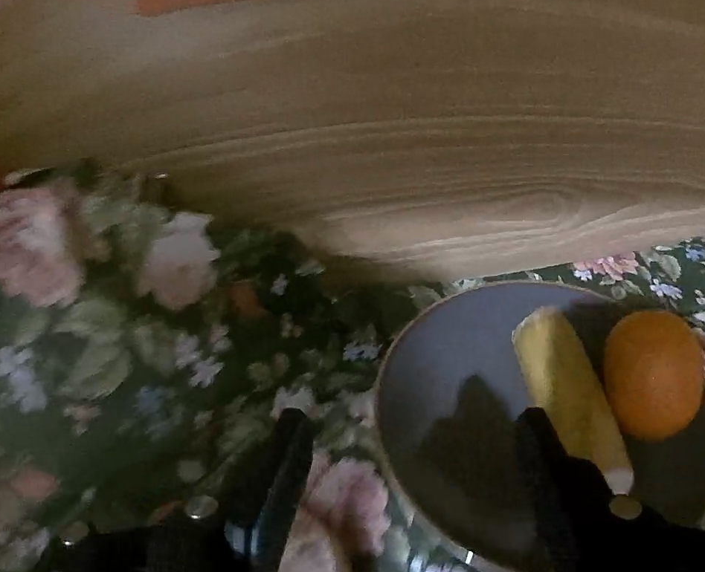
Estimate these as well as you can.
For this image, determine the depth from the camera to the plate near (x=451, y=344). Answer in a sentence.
Seen from the camera, the plate near (x=451, y=344) lies at a depth of 0.255 m.
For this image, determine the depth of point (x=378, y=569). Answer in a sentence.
Seen from the camera, point (x=378, y=569) lies at a depth of 0.173 m.
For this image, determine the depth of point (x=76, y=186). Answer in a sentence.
Seen from the camera, point (x=76, y=186) lies at a depth of 0.203 m.
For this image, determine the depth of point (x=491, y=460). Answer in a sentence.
Seen from the camera, point (x=491, y=460) lies at a depth of 0.203 m.
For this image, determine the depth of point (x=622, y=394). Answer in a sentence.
Seen from the camera, point (x=622, y=394) lies at a depth of 0.183 m.
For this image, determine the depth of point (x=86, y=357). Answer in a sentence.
Seen from the camera, point (x=86, y=357) lies at a depth of 0.160 m.
